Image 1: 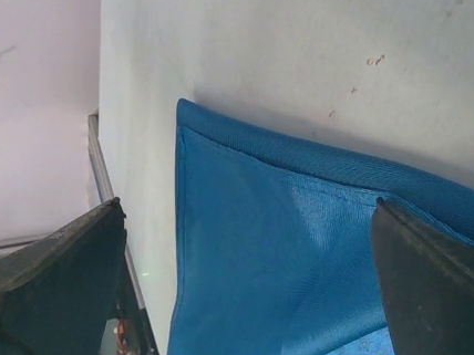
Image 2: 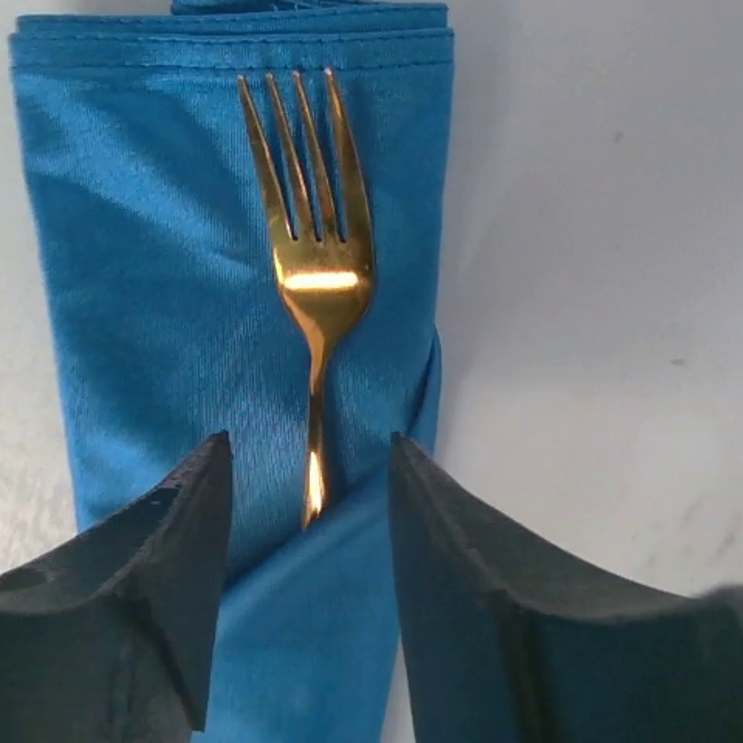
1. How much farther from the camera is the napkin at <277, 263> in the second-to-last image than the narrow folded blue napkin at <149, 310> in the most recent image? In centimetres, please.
6.3
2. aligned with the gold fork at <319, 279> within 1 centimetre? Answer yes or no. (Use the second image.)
No.
